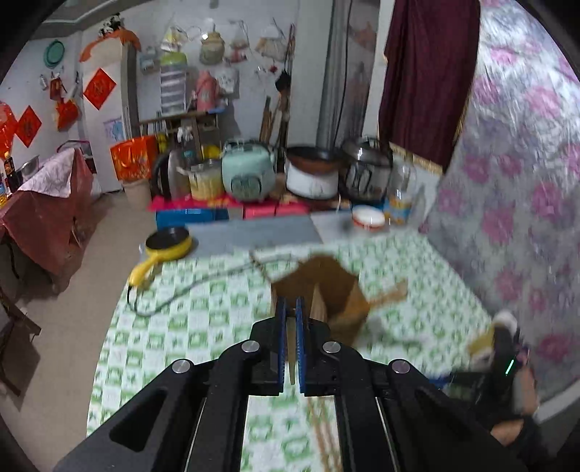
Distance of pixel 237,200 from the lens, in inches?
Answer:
35 inches
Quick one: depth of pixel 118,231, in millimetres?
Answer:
1393 millimetres
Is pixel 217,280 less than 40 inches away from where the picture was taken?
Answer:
Yes
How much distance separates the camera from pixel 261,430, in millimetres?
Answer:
258 millimetres
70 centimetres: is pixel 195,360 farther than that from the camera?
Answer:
No
